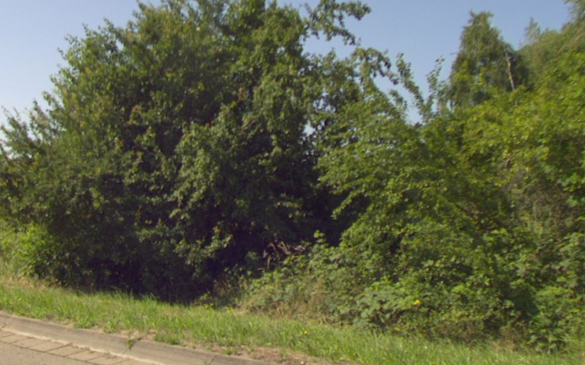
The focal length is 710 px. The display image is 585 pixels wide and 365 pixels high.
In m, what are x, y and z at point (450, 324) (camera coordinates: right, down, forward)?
(1.73, 1.57, 8.58)

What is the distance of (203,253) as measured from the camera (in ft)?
39.7

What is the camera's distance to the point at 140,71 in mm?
12539

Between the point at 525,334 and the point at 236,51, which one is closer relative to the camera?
the point at 525,334

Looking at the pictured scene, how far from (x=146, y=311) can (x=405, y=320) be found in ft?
15.2

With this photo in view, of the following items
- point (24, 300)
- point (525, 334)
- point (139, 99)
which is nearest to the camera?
point (525, 334)

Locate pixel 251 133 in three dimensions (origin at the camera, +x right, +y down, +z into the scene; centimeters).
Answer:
(-70, -79, 1186)

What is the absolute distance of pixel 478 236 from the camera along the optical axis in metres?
8.34

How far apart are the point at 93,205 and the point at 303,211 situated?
3.44 m

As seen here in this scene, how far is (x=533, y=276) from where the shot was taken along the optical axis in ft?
30.1

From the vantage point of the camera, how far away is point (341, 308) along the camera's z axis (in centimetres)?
938

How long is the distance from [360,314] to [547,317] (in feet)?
7.52

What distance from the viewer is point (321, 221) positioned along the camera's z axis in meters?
13.2

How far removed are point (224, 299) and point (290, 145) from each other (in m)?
2.74

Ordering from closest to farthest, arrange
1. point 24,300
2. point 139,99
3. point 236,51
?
1. point 24,300
2. point 139,99
3. point 236,51

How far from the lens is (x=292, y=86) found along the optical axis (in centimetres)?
1156

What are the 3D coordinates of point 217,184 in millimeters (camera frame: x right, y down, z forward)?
(-1154, 39, 10844)

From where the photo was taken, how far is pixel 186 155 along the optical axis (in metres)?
11.1

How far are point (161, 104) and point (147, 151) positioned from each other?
1003 mm

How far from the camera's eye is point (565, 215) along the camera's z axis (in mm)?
9948

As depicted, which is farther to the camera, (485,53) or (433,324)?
(485,53)

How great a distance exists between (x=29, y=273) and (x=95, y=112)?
3.52 metres

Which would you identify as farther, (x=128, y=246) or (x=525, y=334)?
(x=128, y=246)
